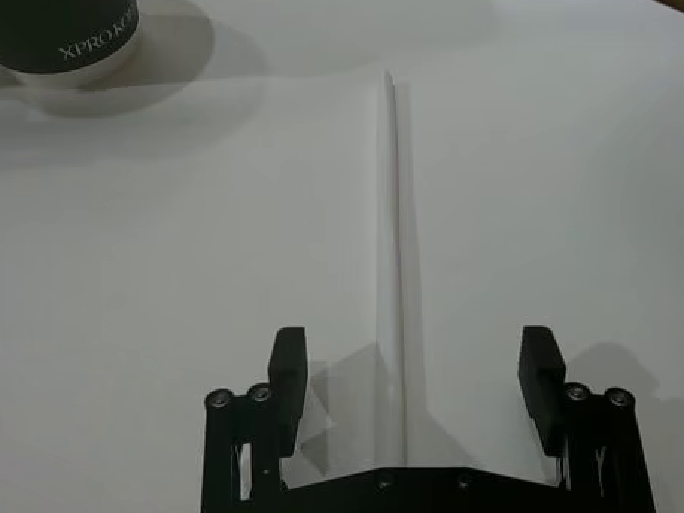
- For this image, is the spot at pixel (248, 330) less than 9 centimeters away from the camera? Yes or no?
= No.
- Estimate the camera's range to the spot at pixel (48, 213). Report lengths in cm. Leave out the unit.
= 22.9
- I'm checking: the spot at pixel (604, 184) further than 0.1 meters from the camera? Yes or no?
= Yes.
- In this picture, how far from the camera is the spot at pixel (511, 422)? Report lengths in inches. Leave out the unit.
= 7.3
